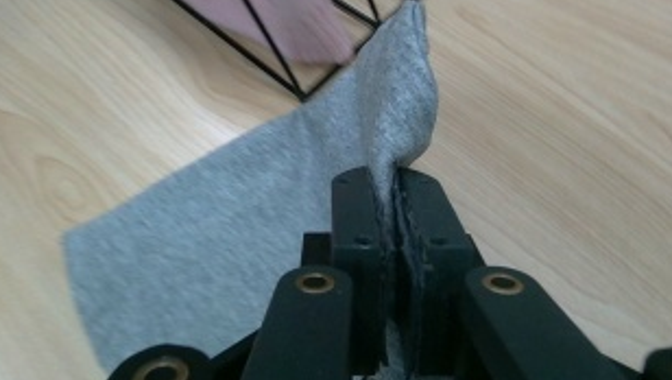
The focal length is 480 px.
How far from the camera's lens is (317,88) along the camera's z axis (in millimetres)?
260

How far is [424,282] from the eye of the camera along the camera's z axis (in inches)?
2.94

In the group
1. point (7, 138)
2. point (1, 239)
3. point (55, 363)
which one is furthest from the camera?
point (7, 138)

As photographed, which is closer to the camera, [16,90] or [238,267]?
[238,267]

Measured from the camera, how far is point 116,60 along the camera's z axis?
28.8cm

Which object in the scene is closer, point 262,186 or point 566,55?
point 262,186

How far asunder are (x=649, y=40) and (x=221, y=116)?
23.6cm

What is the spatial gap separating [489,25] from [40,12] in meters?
0.29

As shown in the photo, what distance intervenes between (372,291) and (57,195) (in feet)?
0.76

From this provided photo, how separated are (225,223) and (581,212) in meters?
0.16

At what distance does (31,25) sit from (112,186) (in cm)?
14.6

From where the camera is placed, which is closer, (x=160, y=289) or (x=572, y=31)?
(x=160, y=289)

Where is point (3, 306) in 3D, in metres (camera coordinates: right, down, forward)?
(-0.160, 0.056, 0.231)

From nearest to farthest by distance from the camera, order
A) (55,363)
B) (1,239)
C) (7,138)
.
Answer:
(55,363) → (1,239) → (7,138)

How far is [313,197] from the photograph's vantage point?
8.81 inches

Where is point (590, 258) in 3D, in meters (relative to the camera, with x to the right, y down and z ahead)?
(0.111, 0.030, 0.206)

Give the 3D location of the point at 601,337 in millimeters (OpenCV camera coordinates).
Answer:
(108, 60, 193)

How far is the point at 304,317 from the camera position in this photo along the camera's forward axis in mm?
63

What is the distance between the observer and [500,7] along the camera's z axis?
27.1cm

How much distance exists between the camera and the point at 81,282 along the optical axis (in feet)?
0.74

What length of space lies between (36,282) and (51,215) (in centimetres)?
3.5

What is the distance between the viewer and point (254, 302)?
213mm

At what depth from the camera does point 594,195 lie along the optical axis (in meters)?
0.22
